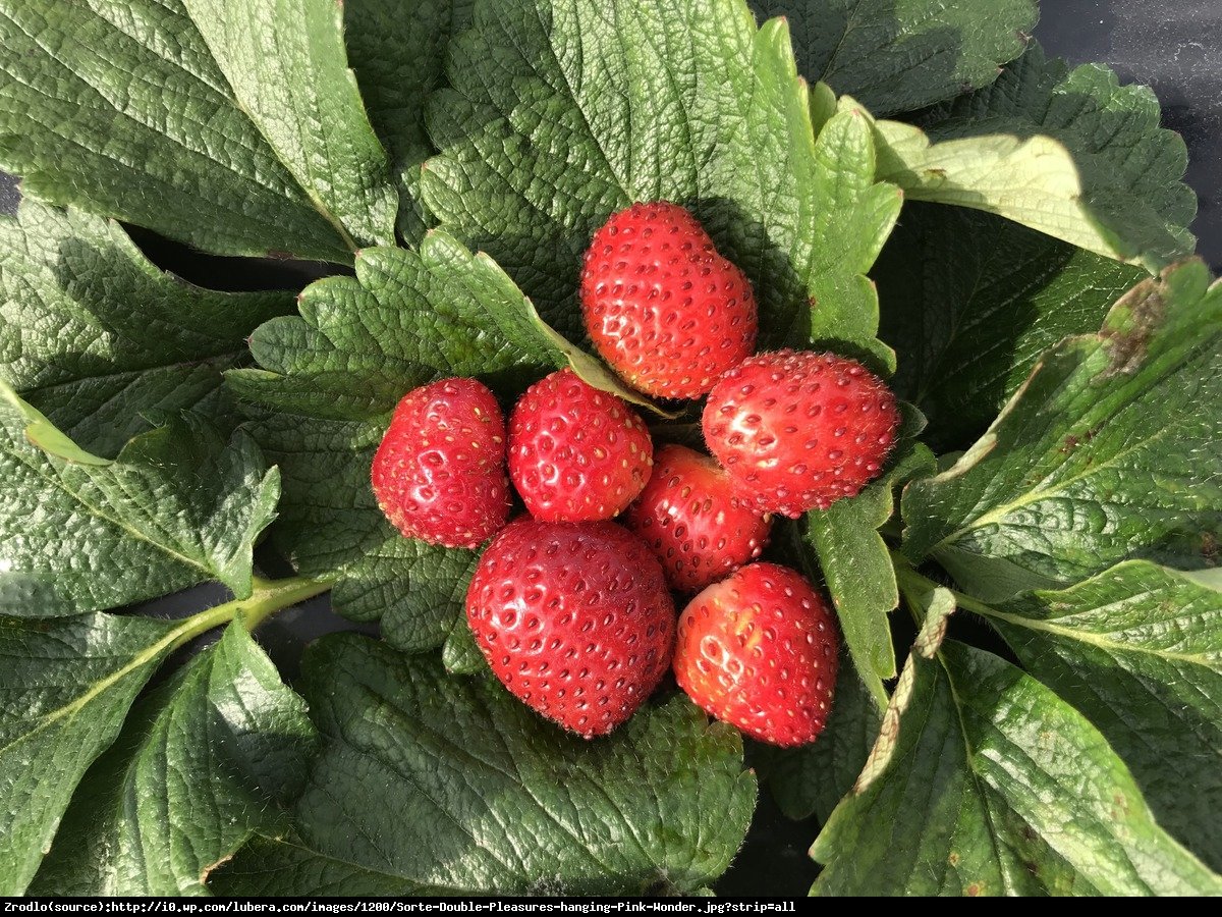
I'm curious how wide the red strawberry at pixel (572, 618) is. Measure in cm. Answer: Around 3.5 centimeters, I'd say.
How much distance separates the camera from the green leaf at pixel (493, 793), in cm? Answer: The depth is 22.5 centimeters.
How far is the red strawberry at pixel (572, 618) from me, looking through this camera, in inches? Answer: Somewhere near 8.5 inches.
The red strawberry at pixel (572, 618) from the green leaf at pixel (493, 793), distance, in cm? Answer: Around 3.4 centimeters.
